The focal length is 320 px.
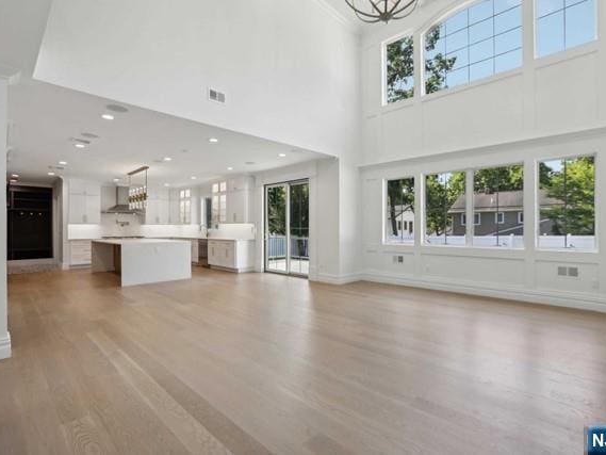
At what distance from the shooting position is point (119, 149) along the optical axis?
622 cm

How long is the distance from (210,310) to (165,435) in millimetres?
2825

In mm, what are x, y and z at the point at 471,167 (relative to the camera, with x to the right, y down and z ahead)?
(2980, -1054, 5653)

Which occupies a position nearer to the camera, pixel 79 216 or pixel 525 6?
pixel 525 6

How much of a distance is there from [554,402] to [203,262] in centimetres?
938

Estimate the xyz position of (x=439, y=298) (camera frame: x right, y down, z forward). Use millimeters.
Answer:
(2246, 1175, 5269)

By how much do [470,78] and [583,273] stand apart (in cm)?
370

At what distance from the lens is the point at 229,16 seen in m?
4.94

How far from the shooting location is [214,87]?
15.5 ft

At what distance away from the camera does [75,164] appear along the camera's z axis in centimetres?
767

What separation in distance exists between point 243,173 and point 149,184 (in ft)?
14.1

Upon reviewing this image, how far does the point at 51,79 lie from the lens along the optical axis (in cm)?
340

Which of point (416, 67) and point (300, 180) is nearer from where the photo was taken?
point (416, 67)

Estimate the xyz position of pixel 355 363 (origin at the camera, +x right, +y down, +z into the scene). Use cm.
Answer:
(45, 117, 277)

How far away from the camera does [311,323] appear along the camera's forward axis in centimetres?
397

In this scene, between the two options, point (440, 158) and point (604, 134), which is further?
point (440, 158)

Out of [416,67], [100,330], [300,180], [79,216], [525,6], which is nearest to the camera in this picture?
[100,330]

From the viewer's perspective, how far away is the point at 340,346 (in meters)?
3.17

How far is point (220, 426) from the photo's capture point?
6.28 ft

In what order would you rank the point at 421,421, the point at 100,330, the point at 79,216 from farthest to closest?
the point at 79,216
the point at 100,330
the point at 421,421

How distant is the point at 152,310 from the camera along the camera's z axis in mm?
4617

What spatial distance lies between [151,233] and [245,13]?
8948 mm

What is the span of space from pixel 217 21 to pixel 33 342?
15.3 feet
